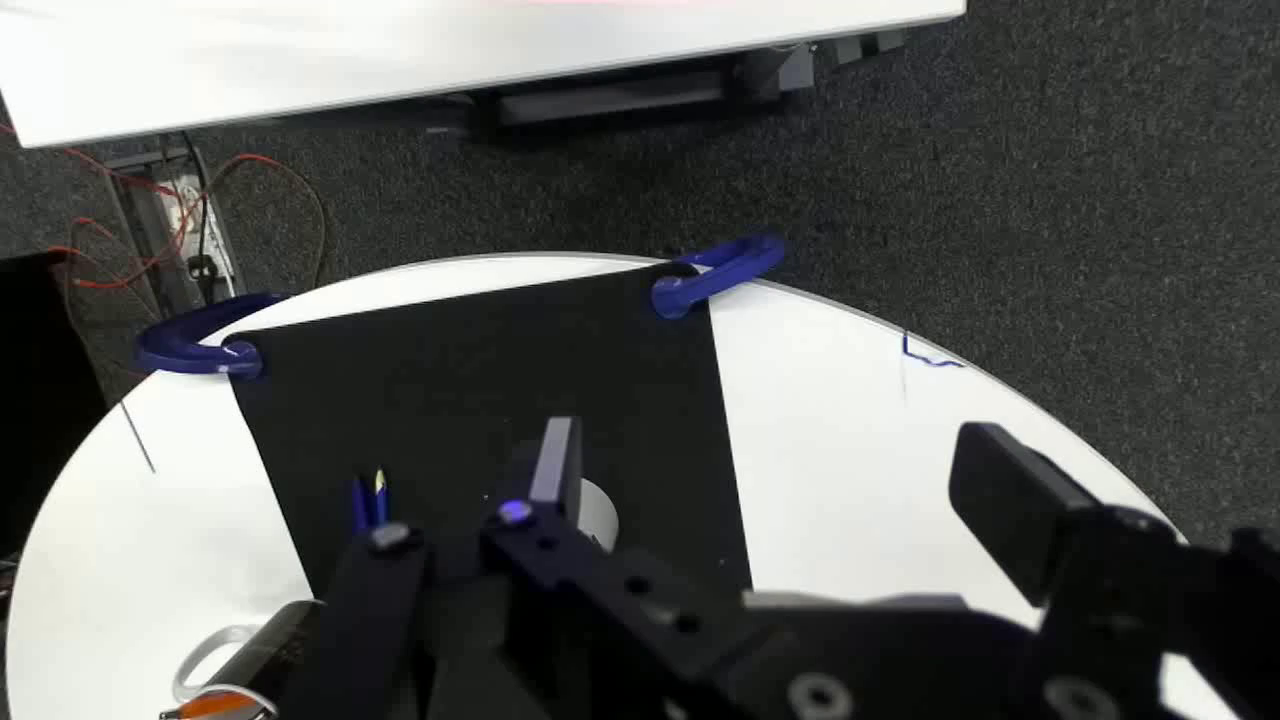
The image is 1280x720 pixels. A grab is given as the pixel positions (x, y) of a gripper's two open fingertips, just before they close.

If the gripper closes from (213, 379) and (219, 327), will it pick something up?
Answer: Yes

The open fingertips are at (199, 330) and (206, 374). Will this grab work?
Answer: Yes

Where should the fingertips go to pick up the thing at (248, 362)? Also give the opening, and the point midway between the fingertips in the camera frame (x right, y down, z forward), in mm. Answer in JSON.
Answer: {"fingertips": [[210, 385], [214, 320]], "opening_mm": 54, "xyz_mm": [-313, -4, 514]}

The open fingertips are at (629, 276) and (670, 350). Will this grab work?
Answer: No

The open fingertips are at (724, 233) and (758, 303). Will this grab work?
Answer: Yes

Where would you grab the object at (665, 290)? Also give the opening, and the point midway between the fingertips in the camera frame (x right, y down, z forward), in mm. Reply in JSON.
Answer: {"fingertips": [[692, 255], [716, 314]], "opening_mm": 43, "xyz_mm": [49, -49, 450]}

